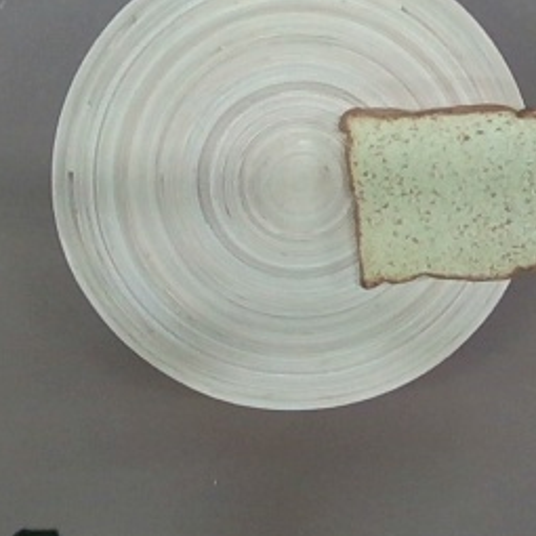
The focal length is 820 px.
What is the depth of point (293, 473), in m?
0.609
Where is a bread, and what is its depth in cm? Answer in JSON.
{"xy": [465, 194], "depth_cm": 50.4}
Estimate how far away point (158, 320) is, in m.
0.536
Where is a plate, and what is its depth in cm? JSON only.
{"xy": [198, 156], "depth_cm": 52.1}
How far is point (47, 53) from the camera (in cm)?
50.8
